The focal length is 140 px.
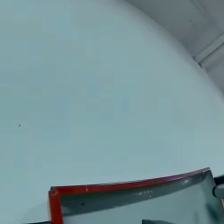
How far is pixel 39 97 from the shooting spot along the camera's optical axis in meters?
0.175

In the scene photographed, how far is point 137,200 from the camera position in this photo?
0.123m

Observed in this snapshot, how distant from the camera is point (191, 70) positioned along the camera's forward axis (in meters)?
1.025

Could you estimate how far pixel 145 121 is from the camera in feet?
0.906

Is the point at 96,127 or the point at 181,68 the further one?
the point at 181,68

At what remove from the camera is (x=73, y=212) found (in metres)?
0.091

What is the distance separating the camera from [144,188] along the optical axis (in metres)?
0.137

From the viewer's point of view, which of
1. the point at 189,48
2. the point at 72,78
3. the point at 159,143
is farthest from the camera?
the point at 189,48

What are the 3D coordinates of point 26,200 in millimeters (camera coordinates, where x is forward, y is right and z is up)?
(97, -84, -80)

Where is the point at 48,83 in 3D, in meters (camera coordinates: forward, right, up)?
(0.197, -0.093, 0.047)

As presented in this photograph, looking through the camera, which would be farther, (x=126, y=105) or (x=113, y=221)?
(x=126, y=105)

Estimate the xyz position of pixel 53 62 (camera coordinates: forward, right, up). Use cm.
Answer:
(23.0, -9.8, 9.0)

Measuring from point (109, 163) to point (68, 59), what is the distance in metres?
0.205

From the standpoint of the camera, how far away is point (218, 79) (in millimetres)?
2576

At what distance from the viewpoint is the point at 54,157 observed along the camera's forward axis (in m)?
0.138

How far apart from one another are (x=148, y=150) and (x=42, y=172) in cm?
18.0

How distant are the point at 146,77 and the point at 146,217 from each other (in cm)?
36.1

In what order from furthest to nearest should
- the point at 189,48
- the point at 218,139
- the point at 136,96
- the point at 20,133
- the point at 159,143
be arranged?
the point at 189,48, the point at 218,139, the point at 136,96, the point at 159,143, the point at 20,133

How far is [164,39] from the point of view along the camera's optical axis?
1.067 meters

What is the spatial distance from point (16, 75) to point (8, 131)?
3.51 inches

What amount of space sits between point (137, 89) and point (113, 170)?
0.216 meters

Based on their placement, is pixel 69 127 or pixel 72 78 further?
pixel 72 78

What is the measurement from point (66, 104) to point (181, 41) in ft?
7.228
